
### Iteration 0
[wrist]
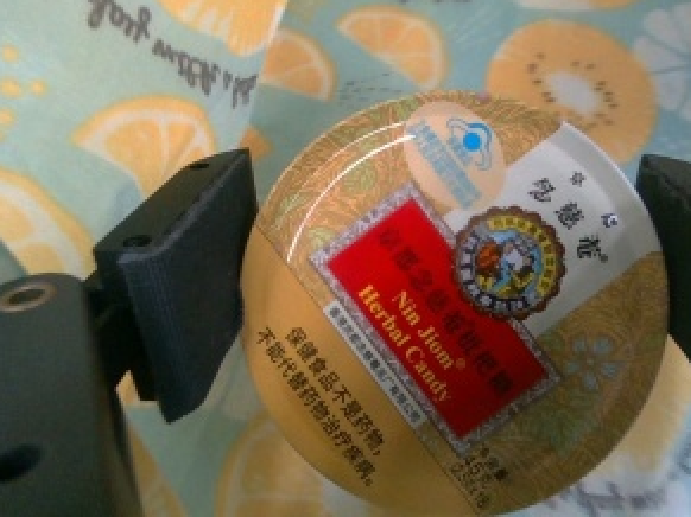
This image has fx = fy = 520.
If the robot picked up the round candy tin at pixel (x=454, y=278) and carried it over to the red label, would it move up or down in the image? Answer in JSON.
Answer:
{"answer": "down"}
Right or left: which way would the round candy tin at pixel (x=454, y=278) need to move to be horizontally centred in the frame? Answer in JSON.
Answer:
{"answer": "left"}
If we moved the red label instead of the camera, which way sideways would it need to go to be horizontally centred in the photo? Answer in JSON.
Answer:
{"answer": "left"}

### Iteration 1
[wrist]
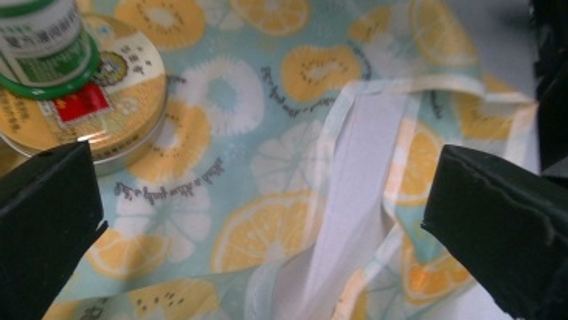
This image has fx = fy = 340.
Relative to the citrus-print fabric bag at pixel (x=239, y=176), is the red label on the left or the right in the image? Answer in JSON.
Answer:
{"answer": "left"}
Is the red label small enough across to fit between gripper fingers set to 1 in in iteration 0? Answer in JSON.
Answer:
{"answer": true}
